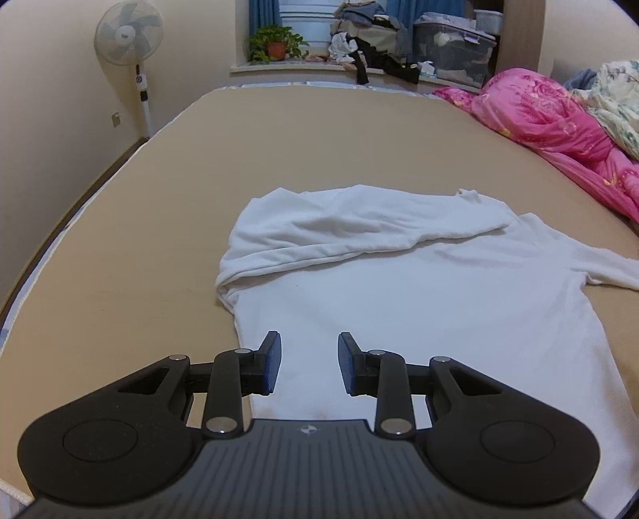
the bed at x=319, y=135 or the potted plant at x=276, y=43 farther away	the potted plant
measured depth of the white shirt at x=419, y=295	32.0 cm
range the white shirt at x=419, y=295 to the bed at x=319, y=135	56.1 cm
the surface at x=461, y=102 observed depth	126.4 cm
less depth (the surface at x=109, y=149 vs the surface at x=221, y=373)	the surface at x=221, y=373
